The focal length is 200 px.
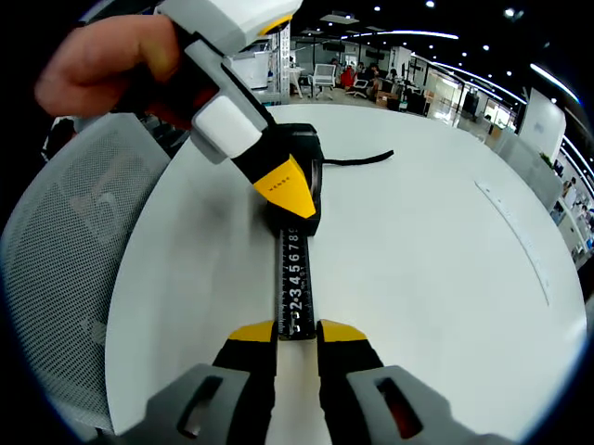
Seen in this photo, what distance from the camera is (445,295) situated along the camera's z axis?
136 millimetres

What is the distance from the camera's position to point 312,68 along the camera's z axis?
3.69m

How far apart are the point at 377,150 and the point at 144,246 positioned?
14.79 inches

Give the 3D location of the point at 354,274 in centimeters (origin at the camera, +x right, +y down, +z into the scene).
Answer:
(4.4, 3.7, 15.5)

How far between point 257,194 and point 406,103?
4.94m

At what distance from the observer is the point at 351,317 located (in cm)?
13.1

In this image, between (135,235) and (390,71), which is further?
(390,71)

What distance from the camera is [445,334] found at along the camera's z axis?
0.369ft

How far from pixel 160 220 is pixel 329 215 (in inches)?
7.79

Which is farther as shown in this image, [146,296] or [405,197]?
[405,197]

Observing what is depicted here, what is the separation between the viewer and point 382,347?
4.48 inches

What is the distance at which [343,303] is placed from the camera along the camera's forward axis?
0.454 feet

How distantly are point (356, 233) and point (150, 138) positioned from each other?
1.253ft

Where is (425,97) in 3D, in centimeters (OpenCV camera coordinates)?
(302.3, -319.4, 322.0)

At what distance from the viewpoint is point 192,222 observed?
0.623 feet

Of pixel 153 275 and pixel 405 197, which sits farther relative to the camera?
pixel 405 197

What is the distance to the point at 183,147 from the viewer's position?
330 mm

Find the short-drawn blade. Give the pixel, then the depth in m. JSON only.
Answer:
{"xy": [294, 273], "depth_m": 0.142}
